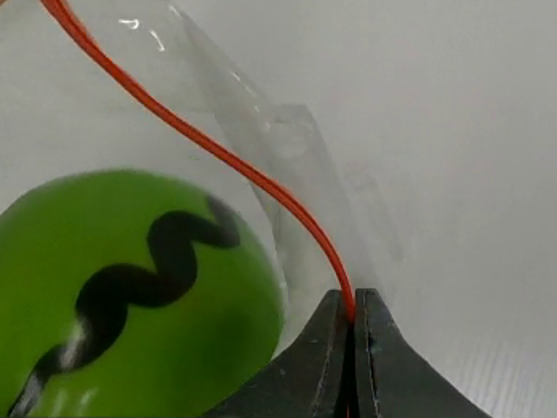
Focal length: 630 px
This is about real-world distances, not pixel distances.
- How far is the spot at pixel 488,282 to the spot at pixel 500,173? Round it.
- 6 cm.
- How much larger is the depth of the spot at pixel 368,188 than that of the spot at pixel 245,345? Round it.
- 18 cm.
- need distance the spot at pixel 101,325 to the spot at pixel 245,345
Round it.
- 3 cm.
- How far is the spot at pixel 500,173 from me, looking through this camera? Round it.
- 32 cm.
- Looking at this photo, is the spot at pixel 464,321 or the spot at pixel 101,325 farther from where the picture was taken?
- The spot at pixel 464,321.
